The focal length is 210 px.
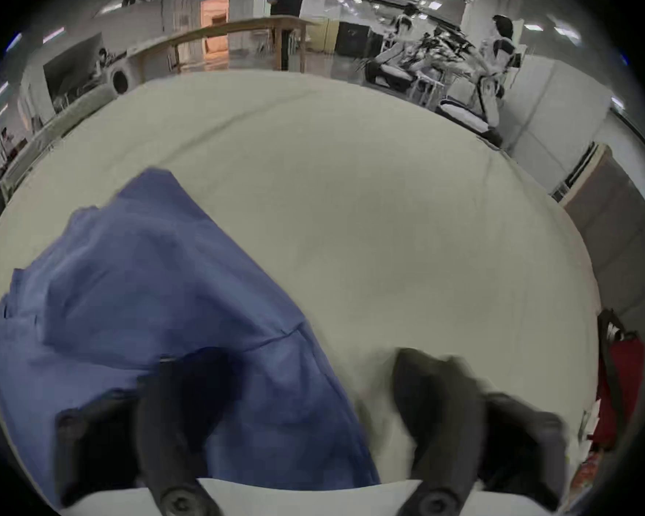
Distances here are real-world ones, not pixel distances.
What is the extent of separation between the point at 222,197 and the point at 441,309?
0.181 m

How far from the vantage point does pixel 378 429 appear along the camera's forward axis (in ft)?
0.254

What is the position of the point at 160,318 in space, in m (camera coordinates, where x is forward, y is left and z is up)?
(0.087, 0.088, -0.033)

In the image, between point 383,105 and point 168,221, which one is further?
point 383,105

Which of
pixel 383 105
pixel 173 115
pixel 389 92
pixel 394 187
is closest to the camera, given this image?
pixel 394 187

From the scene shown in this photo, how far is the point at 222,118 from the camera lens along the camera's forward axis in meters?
0.233

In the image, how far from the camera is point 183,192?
5.60 inches

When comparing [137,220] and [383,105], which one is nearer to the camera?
[137,220]

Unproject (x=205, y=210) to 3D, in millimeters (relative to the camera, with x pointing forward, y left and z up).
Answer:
(138, 88, 36)

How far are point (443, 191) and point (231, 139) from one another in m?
0.248

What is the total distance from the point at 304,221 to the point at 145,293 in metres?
0.116

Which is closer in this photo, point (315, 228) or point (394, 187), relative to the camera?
point (315, 228)

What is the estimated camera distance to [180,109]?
255 millimetres

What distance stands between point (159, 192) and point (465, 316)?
26.5cm

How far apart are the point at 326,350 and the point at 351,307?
29 millimetres

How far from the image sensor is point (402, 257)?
142 millimetres

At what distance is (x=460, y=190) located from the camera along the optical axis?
0.704ft

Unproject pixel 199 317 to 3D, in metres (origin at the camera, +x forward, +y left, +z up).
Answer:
(0.093, 0.064, -0.031)

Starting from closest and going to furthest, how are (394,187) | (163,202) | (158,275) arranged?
(158,275) → (163,202) → (394,187)

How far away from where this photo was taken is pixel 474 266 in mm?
151

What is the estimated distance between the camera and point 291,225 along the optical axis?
14.2cm

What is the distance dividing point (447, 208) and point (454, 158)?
164 mm

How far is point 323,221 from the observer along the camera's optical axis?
5.84 inches
